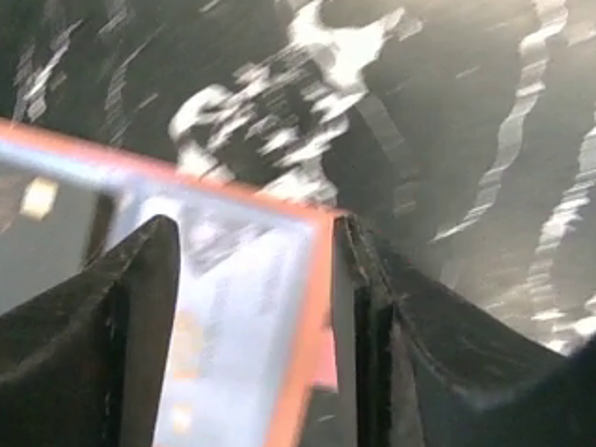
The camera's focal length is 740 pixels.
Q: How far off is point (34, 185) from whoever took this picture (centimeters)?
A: 24.8 centimeters
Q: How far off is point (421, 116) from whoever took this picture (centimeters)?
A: 23.8 centimeters
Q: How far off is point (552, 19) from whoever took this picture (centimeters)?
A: 22.6 centimeters
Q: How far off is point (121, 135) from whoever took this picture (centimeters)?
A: 25.0 centimeters
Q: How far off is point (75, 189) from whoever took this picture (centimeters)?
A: 24.7 centimeters
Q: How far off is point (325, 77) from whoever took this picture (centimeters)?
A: 23.8 centimeters
